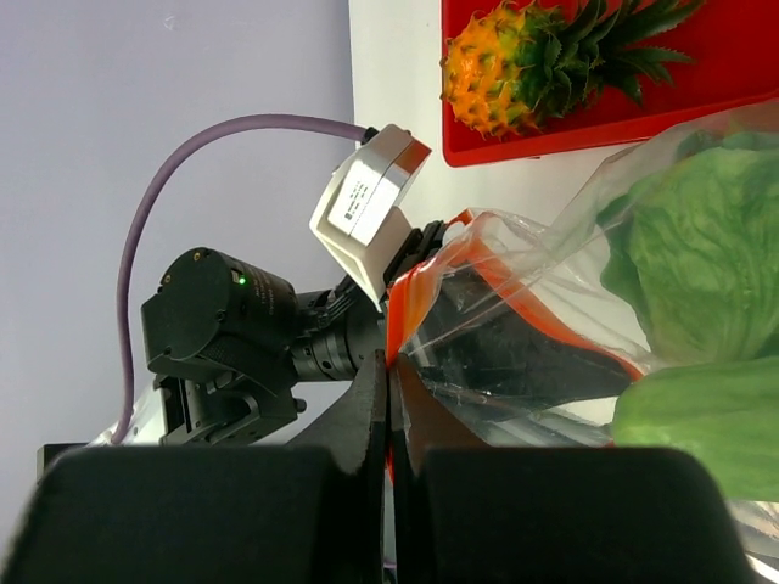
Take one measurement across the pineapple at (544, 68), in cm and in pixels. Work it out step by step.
Actual size ≈ 16.6 cm
Endpoints: (443, 68), (666, 68)
Apparent size = 666 − 443 = 223 px
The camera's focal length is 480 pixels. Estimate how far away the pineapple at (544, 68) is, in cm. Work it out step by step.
Distance = focal length × actual size / apparent size = 480 × 16.6 / 223 = 35.7 cm
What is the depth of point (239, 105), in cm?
77.1
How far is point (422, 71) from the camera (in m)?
0.606
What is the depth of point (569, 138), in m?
0.316
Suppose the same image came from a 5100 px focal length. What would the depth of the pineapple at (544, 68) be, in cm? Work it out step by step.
Distance = focal length × actual size / apparent size = 5100 × 16.6 / 223 = 379.6 cm
